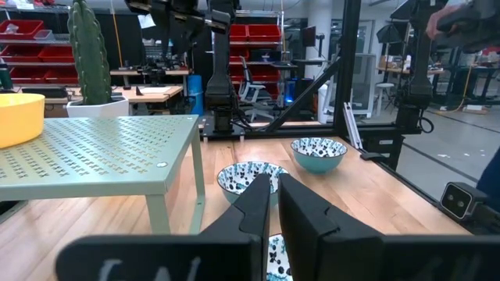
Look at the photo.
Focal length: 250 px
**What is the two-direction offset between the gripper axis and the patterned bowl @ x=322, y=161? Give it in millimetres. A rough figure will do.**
125 mm to the right; 147 mm down

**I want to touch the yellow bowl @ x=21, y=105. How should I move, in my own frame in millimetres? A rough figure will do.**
263 mm to the left; 0 mm up; 174 mm forward

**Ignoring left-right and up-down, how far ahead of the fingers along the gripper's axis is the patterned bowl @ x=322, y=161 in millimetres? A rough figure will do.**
357 mm

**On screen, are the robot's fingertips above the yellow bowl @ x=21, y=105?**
no

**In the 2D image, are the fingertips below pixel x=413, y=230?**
no

